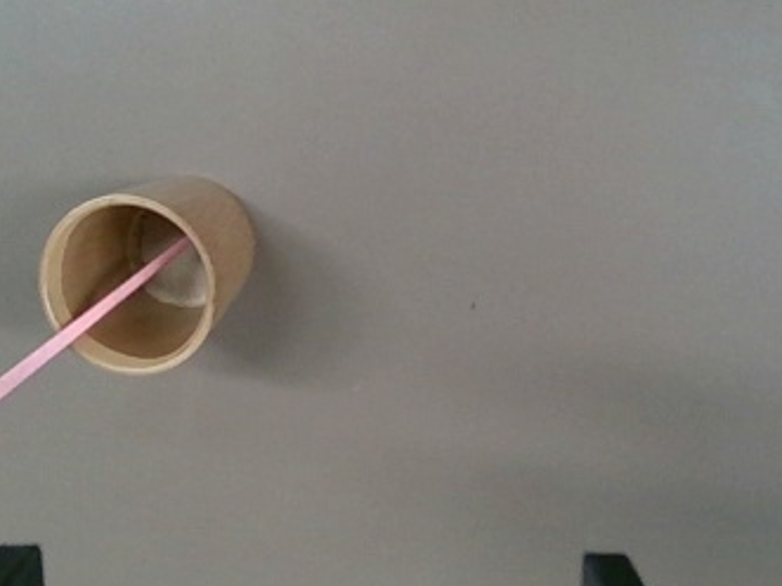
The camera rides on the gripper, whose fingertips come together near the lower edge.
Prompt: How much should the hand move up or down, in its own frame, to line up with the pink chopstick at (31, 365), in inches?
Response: down: 0.8 inches

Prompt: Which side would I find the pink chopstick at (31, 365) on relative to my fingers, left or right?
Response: left

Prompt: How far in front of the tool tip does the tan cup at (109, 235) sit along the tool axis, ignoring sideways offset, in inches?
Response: 12.5 inches

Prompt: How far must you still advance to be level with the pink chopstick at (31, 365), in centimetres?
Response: 23.2 centimetres

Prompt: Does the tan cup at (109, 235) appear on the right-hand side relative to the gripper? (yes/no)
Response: no

